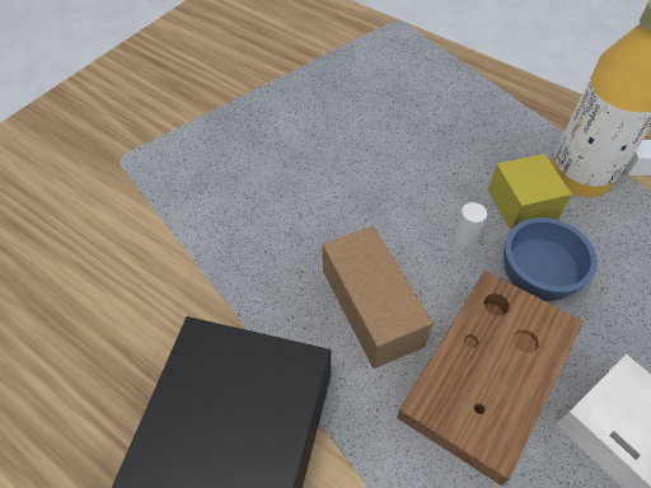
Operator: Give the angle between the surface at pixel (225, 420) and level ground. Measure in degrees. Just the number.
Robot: 0
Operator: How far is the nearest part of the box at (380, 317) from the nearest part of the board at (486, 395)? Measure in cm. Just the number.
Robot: 0.9
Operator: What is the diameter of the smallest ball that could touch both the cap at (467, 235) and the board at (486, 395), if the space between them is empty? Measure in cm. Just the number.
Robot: 3.3
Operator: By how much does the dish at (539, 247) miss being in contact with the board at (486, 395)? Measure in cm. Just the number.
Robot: 0.5
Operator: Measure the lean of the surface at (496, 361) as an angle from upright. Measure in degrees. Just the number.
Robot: 90
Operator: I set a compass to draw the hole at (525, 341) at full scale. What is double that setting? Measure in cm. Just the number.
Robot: 1.7
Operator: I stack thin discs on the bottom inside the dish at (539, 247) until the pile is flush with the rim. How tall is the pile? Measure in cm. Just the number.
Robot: 1.8
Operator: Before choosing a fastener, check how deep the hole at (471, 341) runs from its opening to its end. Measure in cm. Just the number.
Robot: 0.4
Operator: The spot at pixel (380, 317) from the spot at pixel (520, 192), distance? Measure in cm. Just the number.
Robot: 16.0
